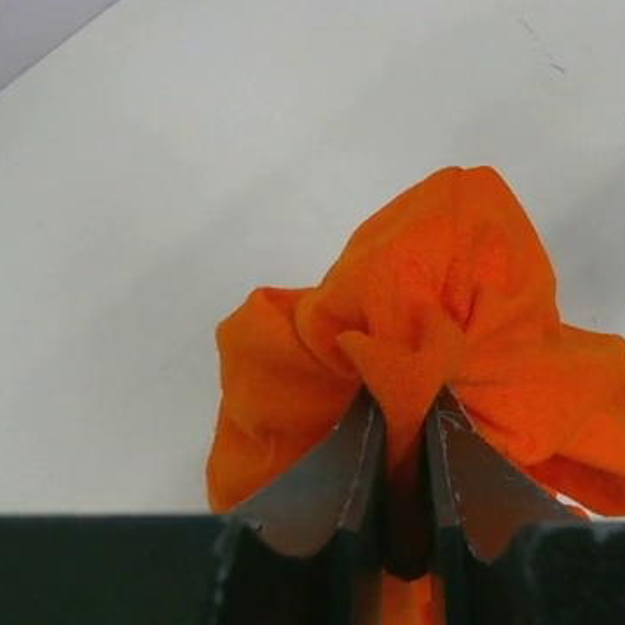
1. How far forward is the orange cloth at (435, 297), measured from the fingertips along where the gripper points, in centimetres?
Approx. 1.7 cm.
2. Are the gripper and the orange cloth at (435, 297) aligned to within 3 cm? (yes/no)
Yes.
